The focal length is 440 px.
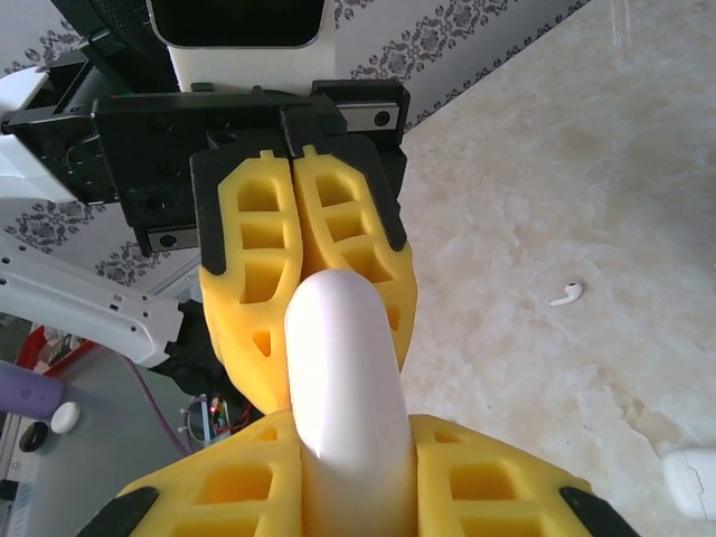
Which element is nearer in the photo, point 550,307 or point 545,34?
point 550,307

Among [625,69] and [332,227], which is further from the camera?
[625,69]

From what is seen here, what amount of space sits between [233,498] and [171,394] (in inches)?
25.54

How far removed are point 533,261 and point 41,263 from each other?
475mm

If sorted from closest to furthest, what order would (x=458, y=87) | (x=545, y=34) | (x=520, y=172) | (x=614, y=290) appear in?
1. (x=614, y=290)
2. (x=520, y=172)
3. (x=545, y=34)
4. (x=458, y=87)

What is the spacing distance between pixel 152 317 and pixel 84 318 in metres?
0.06

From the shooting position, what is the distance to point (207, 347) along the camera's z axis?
0.48m

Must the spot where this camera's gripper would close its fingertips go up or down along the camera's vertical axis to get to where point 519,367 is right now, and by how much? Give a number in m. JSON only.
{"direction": "down", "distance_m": 0.054}

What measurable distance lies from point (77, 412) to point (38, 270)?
1.522ft

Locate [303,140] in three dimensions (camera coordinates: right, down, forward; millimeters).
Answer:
(-16, -39, 129)

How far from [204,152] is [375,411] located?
8.6cm

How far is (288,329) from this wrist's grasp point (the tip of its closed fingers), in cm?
2.8

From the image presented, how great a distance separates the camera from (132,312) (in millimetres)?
427

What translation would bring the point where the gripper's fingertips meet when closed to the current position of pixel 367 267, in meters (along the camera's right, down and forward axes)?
(0.002, -0.037, 0.024)

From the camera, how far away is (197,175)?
0.382 ft

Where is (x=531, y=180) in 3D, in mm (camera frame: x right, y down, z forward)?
(208, -111, 526)

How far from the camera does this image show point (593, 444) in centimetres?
35.5

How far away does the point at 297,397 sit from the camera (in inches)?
3.23

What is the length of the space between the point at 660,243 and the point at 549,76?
0.31 m

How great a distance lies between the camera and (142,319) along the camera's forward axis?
43.2cm

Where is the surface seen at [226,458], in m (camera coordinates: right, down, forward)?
(-0.022, 0.031, 0.072)

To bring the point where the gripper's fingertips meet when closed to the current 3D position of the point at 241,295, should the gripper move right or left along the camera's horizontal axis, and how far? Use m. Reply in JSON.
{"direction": "left", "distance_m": 0.028}

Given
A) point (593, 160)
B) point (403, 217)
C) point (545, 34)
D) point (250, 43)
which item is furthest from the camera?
point (545, 34)

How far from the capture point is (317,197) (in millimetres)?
119

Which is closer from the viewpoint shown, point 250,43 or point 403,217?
point 250,43

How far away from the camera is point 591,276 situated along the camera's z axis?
0.43 m

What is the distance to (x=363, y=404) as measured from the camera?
7.6 cm
